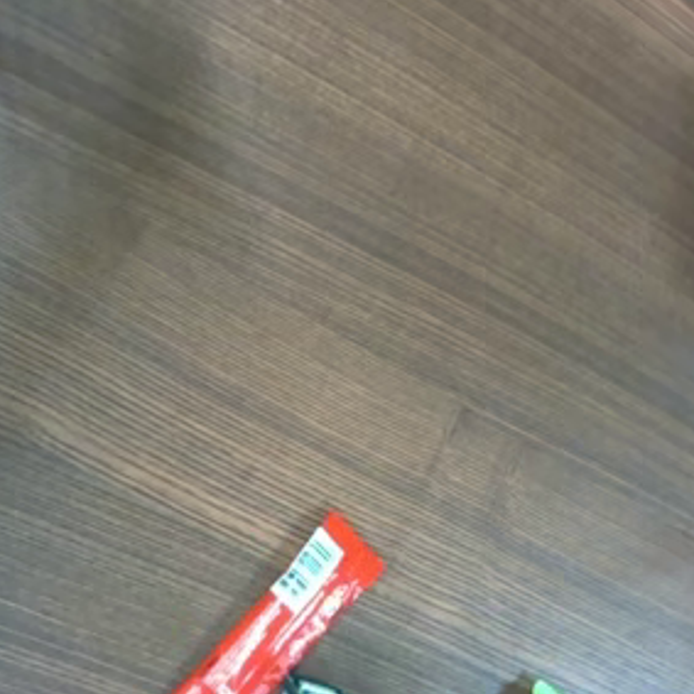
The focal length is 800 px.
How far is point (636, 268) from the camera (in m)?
0.417
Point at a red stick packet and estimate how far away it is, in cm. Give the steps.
Pixel: (337, 565)
Endpoints: (218, 647), (268, 691)
Span in the image = sqrt((268 - 218)^2 + (691 - 647)^2) = 67 px
Real span ≈ 2.6 cm
Depth = focal length * real span / span in the image = 800 * 2.6 / 67 = 31.0 cm
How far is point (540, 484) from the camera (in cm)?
37.9
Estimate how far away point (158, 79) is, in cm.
34.7
